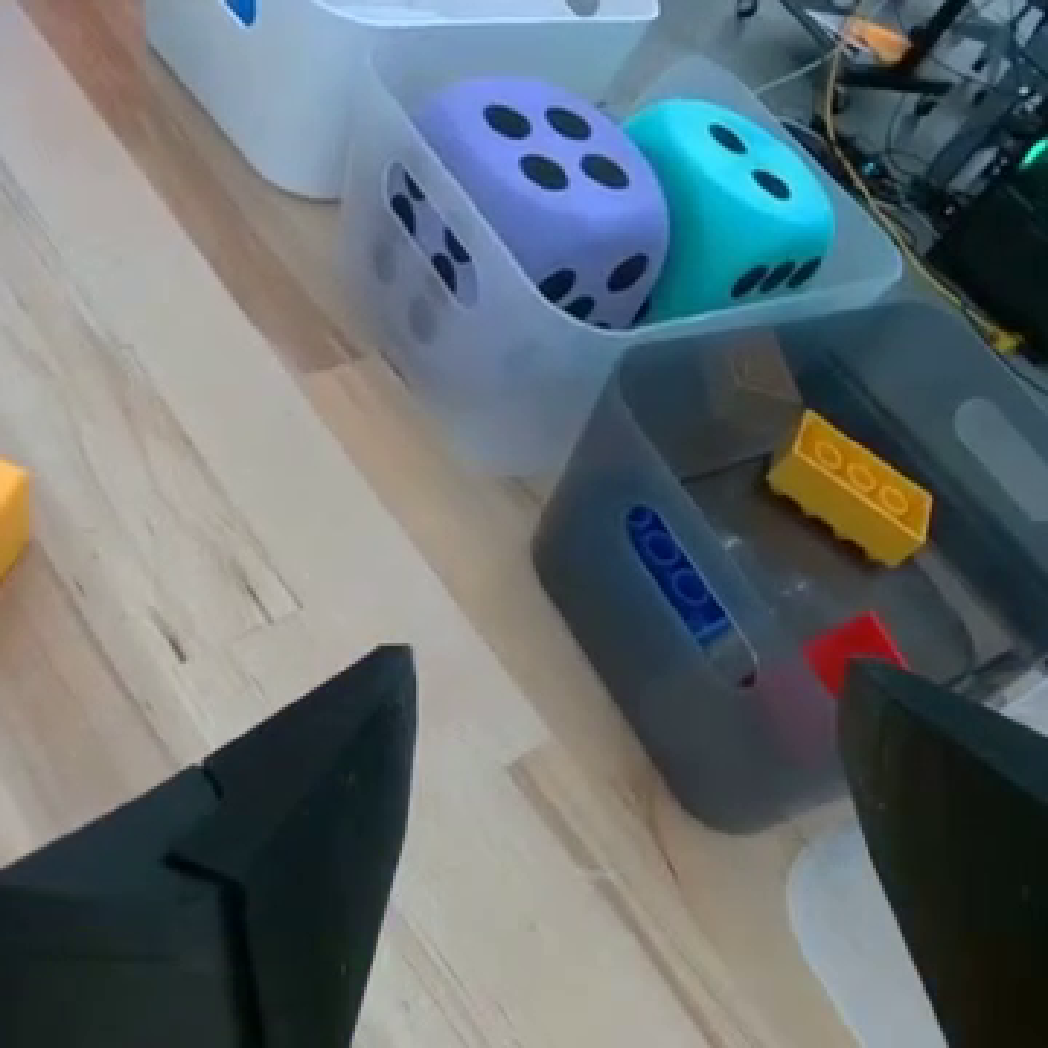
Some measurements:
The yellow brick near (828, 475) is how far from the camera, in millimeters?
370 mm
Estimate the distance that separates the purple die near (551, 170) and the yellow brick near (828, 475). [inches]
6.2 in
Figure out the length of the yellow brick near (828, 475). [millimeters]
64 mm
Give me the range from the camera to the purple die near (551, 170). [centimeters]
30.5 cm
